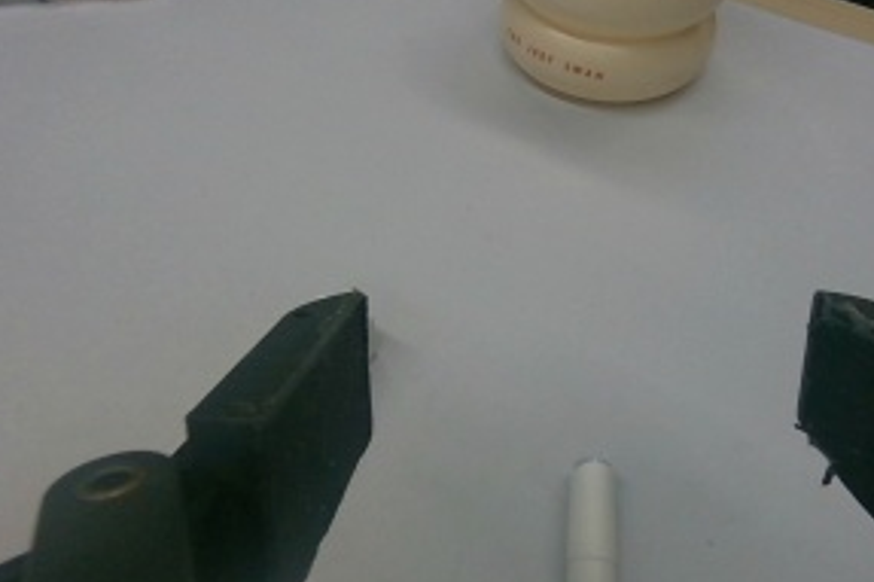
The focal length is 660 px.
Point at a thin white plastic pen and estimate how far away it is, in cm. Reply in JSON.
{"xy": [589, 562], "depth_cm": 16.8}
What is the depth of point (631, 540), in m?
0.180
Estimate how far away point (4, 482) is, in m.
0.179
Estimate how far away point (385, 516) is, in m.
0.179
